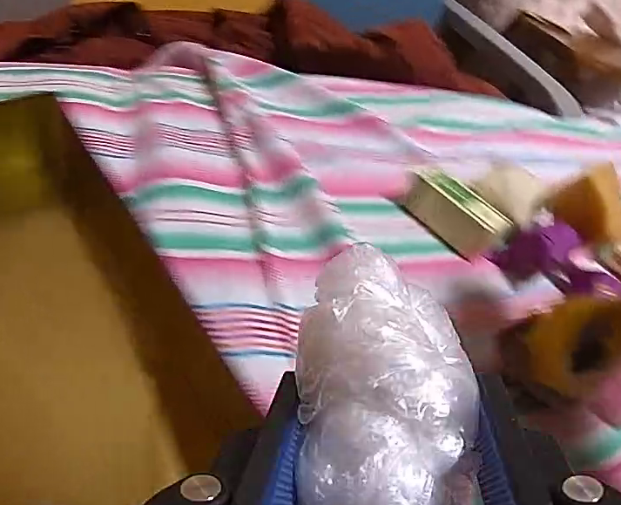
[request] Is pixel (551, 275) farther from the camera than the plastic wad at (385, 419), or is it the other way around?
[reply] Pixel (551, 275)
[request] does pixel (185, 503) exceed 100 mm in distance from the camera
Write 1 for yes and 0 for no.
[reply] 0
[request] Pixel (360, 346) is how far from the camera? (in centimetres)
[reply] ~10.8 cm
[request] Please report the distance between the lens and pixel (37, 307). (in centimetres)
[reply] ~25.0 cm
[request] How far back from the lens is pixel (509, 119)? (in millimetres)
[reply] ~567 mm
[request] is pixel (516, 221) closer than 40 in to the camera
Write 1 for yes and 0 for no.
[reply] 1
